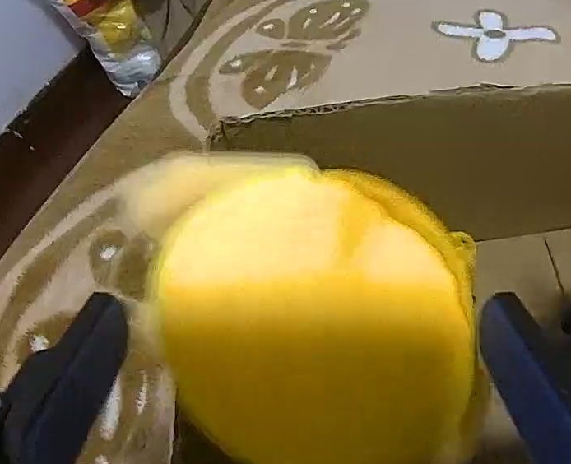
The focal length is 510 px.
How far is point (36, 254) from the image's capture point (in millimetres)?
331

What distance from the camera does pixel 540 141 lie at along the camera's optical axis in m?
0.210

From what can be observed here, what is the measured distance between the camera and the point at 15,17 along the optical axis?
3.133 ft

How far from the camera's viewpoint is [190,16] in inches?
43.14

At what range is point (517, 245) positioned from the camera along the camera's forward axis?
0.889ft

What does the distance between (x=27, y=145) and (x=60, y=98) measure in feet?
0.496

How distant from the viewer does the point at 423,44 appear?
0.398m

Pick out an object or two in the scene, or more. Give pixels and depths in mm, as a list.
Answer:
- blurred yellow plush (311, 331): 115 mm
- cardboard box (475, 136): 209 mm

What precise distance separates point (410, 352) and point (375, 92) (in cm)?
28.6

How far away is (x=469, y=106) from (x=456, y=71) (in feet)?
0.639

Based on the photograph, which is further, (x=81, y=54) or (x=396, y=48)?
(x=81, y=54)

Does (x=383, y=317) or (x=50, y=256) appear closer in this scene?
(x=383, y=317)

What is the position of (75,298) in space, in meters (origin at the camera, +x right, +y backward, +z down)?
(-0.132, -0.300, 0.045)

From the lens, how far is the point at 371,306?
112mm

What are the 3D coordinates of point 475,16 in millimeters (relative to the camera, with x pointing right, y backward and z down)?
(182, -429, -202)

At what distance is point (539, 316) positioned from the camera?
244 mm

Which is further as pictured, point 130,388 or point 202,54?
point 202,54

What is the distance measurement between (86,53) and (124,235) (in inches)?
41.76
